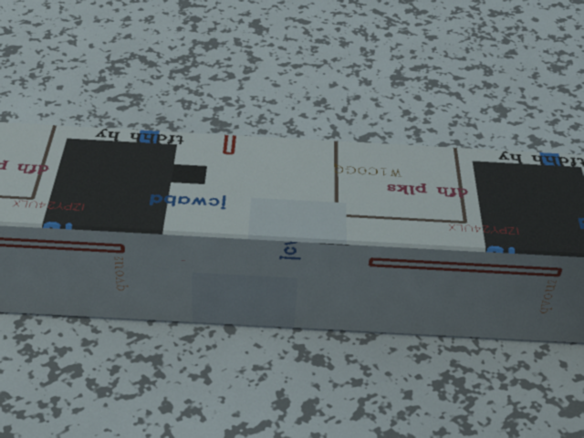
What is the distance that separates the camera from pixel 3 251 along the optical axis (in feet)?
1.00

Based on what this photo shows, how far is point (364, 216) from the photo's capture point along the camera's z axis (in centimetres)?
30.9

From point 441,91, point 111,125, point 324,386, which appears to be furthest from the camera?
point 441,91

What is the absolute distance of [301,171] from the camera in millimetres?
322

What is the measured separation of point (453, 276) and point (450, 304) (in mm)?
11

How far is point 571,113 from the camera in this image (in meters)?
0.41

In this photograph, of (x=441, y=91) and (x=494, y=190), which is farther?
(x=441, y=91)

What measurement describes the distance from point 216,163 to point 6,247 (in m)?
0.06

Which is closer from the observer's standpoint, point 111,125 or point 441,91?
point 111,125

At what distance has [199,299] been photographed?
0.32m

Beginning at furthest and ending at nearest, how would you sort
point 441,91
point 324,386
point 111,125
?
point 441,91 > point 111,125 > point 324,386

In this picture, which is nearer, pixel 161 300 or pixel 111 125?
pixel 161 300

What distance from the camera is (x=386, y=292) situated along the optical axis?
0.31 meters

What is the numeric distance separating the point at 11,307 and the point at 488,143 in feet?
0.57

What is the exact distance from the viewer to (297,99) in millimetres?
409

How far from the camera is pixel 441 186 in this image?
320 millimetres

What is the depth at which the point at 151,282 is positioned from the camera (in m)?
0.31

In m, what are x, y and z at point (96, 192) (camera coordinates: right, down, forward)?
(-0.054, -0.007, 0.311)

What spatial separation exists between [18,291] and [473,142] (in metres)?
0.17

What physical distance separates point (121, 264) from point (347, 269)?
0.06 metres

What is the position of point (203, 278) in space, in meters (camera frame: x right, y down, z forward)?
(-0.024, 0.016, 0.311)

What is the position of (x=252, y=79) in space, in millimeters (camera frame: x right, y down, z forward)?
(-15, -51, 416)

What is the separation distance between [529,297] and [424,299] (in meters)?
0.03
